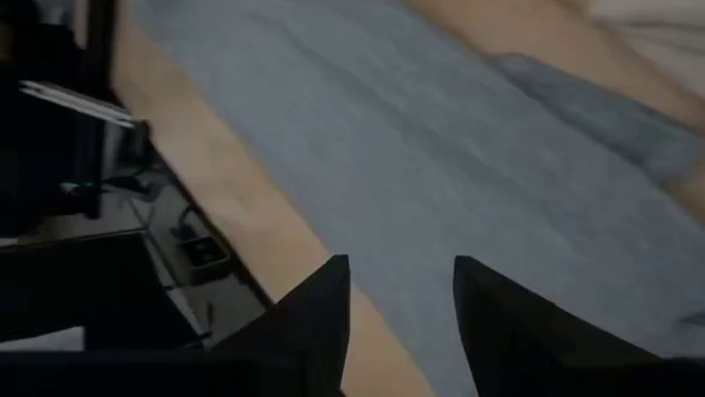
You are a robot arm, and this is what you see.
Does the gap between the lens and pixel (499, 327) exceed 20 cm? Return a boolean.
false
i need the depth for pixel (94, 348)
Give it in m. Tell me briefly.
In this image, the depth of pixel (94, 348) is roughly 2.092 m.
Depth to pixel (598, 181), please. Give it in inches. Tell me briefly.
Pixel (598, 181) sits 7.4 in from the camera.
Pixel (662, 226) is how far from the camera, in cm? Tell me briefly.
Along the camera's viewing axis, pixel (662, 226) is 17.3 cm out.
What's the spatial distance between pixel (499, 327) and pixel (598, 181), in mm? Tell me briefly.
Straight-line distance, pixel (499, 327) to pixel (598, 181): 152 mm.
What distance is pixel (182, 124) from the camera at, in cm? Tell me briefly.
Pixel (182, 124) sits 50.6 cm from the camera.
